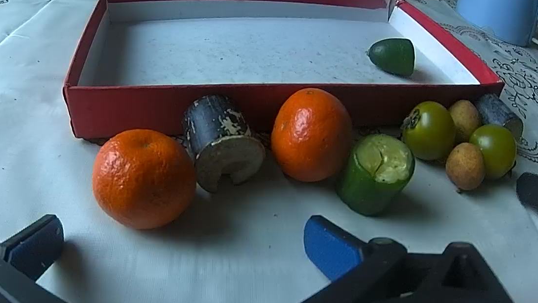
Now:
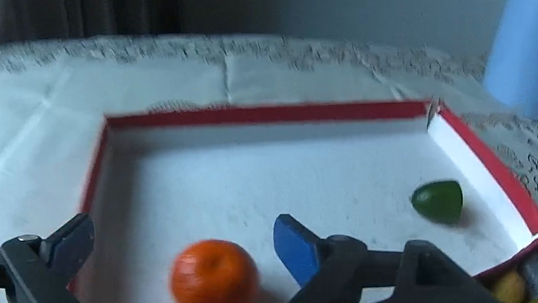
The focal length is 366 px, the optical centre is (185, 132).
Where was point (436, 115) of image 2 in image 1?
[396, 7]
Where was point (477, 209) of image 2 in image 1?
[432, 73]
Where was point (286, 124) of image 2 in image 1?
[260, 1]
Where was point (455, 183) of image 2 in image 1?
[408, 41]
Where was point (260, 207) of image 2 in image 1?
[235, 51]
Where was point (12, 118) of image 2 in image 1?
[24, 8]
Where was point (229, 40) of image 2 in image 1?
out of view
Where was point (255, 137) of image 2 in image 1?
[234, 9]
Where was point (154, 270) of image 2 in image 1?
[144, 82]
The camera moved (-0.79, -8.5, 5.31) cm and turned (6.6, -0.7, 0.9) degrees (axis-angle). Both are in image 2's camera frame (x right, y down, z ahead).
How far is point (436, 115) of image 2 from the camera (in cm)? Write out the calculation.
In image 1: (396, 7)
Lens distortion: too large to triangulate
Estimated depth ~ 29.8 cm
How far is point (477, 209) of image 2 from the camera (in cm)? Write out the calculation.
In image 1: (432, 73)
Lens distortion: too large to triangulate
Estimated depth ~ 21.9 cm
